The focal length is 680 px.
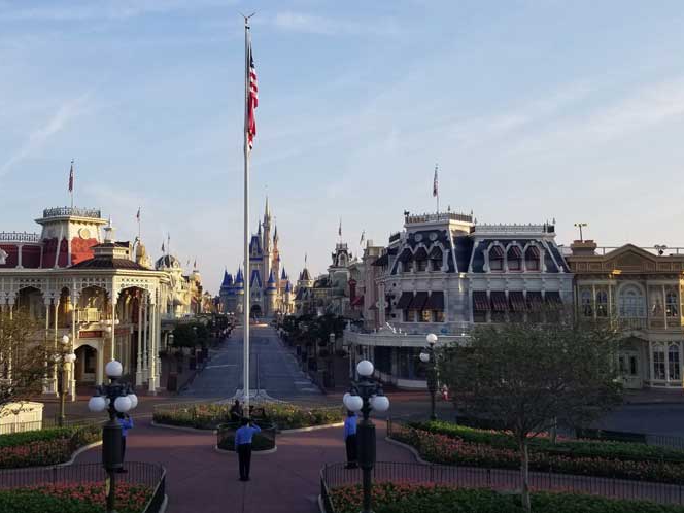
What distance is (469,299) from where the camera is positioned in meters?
42.8

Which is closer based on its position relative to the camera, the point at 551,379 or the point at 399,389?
the point at 551,379

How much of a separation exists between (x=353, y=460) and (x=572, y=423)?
6.15 metres

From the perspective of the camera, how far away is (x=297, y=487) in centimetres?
1767

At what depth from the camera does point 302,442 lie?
23.7 metres

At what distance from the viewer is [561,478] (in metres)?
19.1

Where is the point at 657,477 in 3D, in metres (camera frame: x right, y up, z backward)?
(8.29, -5.84, -18.85)

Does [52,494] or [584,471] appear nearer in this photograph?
[52,494]

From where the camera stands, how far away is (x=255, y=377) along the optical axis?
48.8m

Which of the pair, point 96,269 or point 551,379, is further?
point 96,269

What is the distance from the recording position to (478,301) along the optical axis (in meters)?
42.5

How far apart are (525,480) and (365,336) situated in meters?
29.5

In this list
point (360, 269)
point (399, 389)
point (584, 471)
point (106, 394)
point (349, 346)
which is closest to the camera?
point (106, 394)

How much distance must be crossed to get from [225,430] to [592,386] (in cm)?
1203

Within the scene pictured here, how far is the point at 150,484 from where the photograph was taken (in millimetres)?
16634

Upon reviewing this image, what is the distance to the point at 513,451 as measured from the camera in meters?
20.4

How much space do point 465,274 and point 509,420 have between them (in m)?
28.2

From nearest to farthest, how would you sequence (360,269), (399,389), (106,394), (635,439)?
(106,394) < (635,439) < (399,389) < (360,269)

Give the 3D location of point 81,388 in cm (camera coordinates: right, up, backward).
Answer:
(-1618, -825, -4101)

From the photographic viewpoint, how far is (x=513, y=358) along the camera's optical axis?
15077mm

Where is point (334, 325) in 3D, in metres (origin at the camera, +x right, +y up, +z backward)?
(-0.79, -6.50, -64.72)

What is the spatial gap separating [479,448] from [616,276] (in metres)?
25.5

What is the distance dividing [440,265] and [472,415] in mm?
25678
